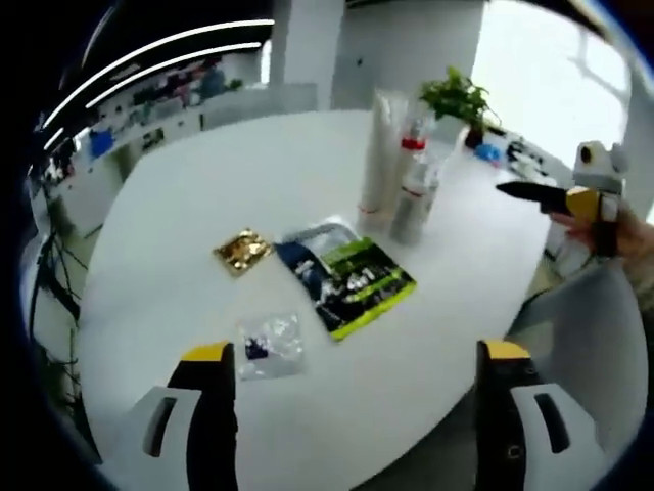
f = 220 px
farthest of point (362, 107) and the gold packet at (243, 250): point (362, 107)
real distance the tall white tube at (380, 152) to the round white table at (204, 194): 34 centimetres
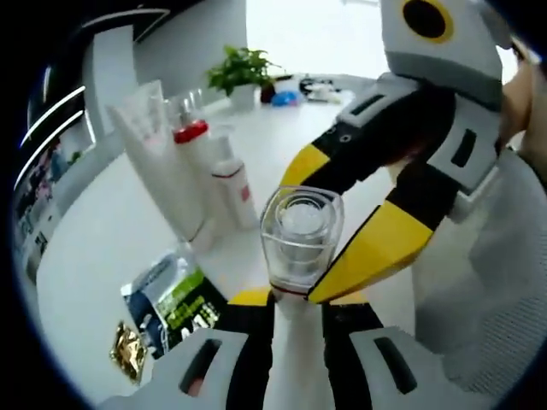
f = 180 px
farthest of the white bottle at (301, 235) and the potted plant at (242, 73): the potted plant
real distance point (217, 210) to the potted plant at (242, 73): 79 centimetres
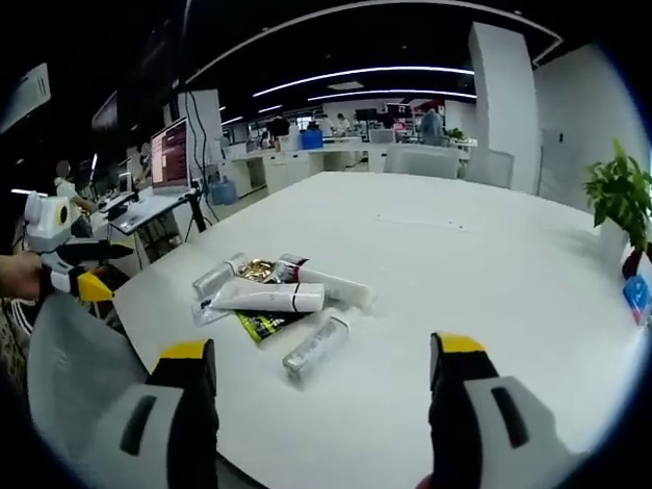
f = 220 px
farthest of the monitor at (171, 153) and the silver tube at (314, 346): the monitor
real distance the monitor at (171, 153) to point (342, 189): 66 centimetres
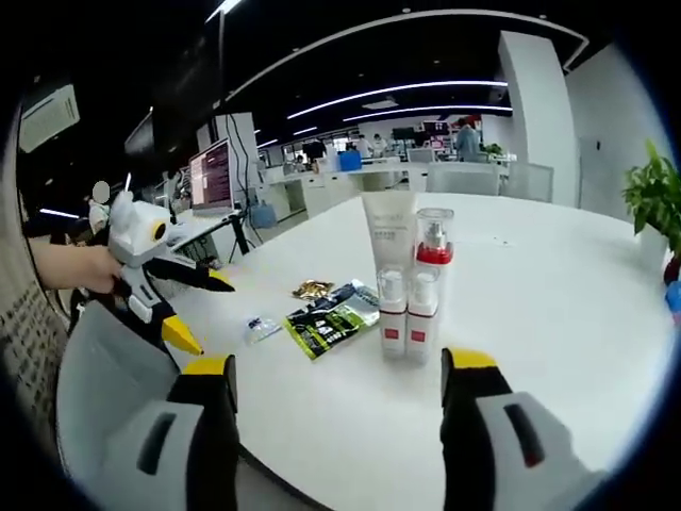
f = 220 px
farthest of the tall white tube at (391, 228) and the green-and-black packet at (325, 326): the green-and-black packet
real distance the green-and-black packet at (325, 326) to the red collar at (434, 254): 19 centimetres
